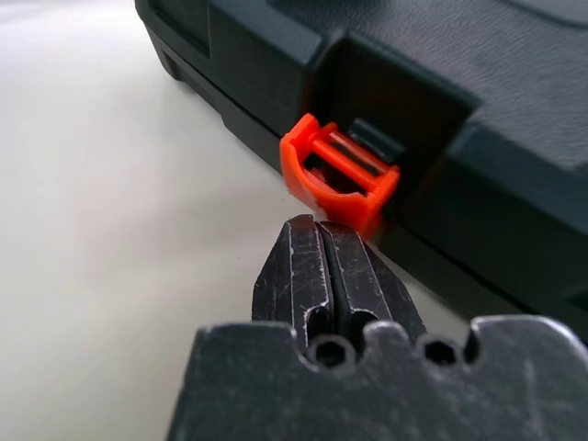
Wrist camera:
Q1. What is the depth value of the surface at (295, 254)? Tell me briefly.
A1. Somewhere near 0.075 m.

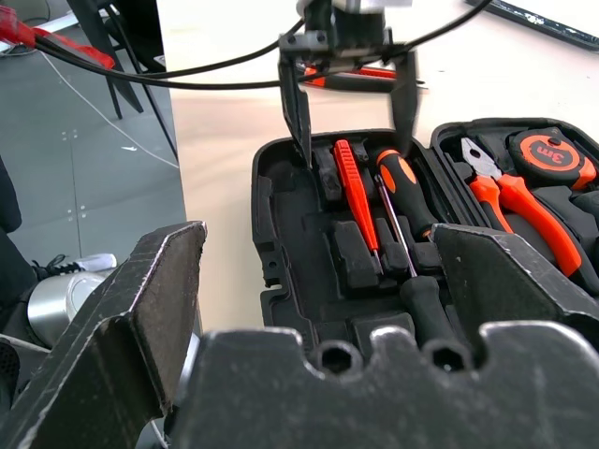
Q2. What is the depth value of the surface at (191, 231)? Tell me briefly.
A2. Somewhere near 0.090 m.

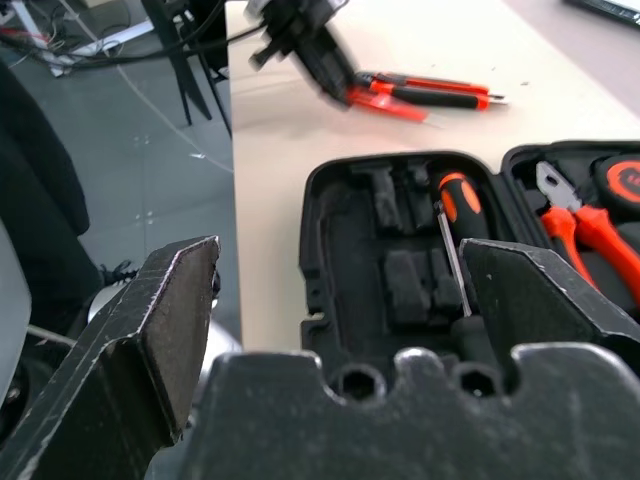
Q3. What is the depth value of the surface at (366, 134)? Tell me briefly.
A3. Somewhere near 0.380 m.

